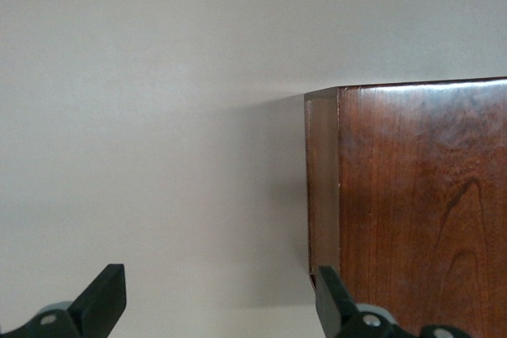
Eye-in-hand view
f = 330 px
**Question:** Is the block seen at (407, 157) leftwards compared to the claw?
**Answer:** No

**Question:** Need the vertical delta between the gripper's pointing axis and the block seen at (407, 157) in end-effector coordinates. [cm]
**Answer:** 4.7 centimetres up

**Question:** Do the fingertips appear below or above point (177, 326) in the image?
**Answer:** Above

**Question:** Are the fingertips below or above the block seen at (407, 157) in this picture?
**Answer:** Below

